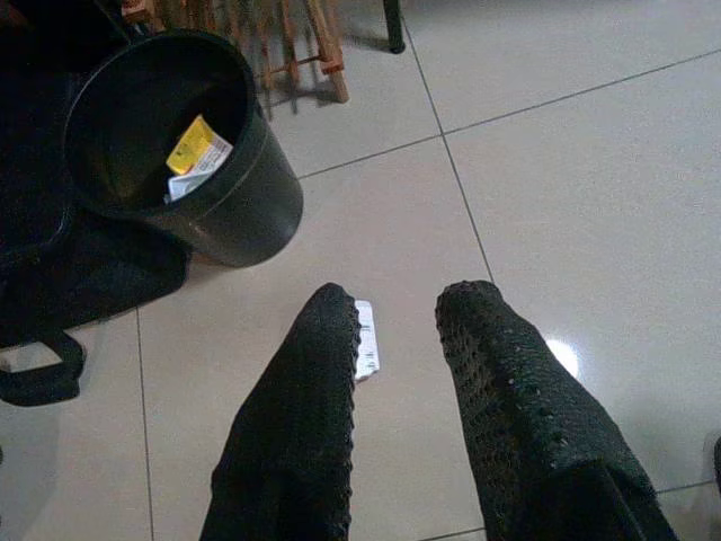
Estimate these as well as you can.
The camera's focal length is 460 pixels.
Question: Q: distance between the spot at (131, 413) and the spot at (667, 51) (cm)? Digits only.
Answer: 102.6

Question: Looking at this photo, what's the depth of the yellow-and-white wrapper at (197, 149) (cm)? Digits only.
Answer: 66.5

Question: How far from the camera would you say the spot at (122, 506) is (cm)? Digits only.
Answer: 66.8

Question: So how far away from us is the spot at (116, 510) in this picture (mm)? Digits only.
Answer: 668

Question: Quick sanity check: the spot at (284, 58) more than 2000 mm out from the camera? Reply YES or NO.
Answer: NO

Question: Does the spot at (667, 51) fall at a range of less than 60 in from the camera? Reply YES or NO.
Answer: YES

